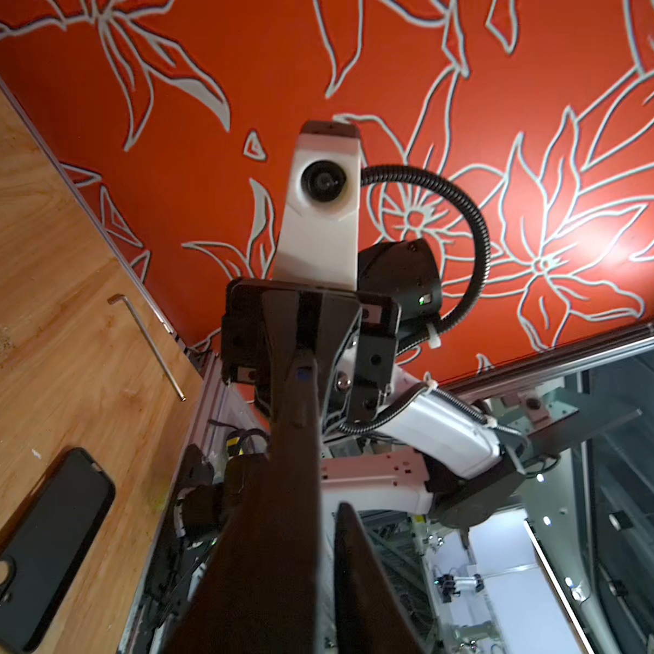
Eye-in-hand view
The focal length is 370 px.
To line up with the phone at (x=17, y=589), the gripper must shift left.
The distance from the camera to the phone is two hundred ninety-nine millimetres.
